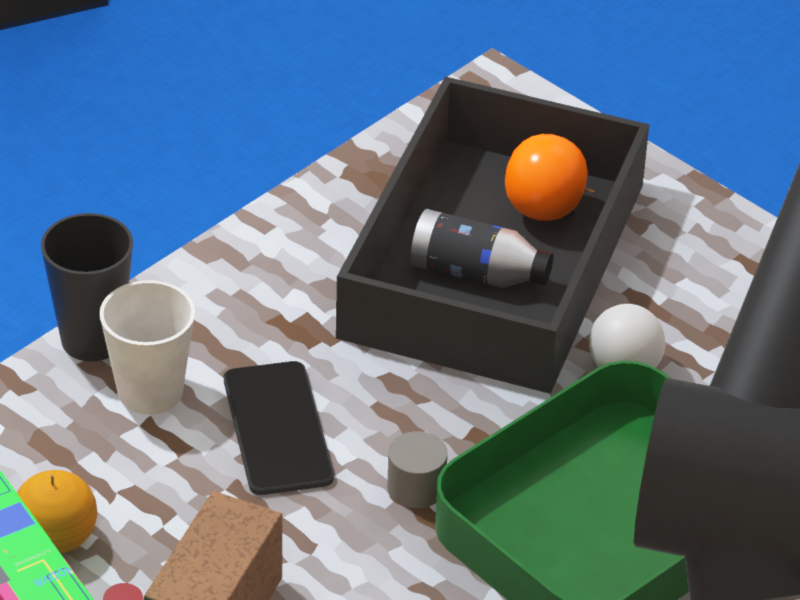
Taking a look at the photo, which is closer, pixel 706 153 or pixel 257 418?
pixel 257 418

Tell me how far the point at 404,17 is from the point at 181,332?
208.4 cm

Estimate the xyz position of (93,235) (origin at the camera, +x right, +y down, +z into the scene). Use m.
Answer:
(-0.268, -0.056, 2.643)

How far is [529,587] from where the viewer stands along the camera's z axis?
2.431m

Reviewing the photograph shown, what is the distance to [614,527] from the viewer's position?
2526mm

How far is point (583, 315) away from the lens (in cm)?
271.2

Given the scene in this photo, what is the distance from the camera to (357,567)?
2.490 meters

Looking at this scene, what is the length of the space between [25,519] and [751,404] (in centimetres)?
69.5

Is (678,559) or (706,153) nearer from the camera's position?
(678,559)

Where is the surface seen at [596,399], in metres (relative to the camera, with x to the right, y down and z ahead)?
(0.170, 0.086, 2.622)

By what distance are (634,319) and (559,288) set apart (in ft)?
0.449

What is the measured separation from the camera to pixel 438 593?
2471mm

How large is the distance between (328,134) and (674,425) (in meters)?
2.610

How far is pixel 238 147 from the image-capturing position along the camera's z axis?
4342mm

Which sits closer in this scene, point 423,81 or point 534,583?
point 534,583

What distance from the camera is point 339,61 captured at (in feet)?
14.747

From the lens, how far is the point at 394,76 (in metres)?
4.472
